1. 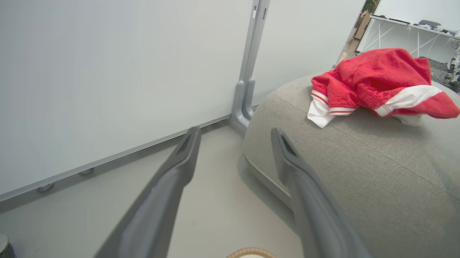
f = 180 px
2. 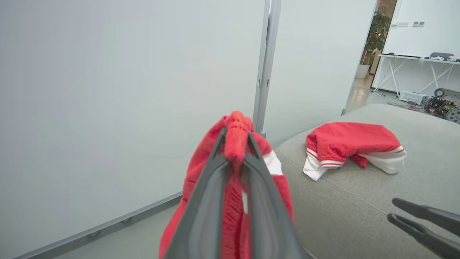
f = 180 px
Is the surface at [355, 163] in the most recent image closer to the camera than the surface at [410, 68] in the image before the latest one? No
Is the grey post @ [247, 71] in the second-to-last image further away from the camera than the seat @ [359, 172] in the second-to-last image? Yes
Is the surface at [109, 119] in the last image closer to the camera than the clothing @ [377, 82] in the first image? No
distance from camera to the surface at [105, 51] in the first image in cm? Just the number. 36.3
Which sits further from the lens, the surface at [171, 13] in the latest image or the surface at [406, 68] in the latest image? surface at [406, 68] in the latest image
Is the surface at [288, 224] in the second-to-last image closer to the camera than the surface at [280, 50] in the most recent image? Yes
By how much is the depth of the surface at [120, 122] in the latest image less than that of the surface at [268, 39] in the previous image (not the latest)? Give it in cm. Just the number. 21.8
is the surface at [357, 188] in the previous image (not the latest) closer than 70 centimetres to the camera Yes
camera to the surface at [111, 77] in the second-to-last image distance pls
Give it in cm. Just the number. 39.9
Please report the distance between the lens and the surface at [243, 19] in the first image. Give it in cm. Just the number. 56.5
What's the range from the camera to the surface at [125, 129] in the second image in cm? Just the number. 48.7
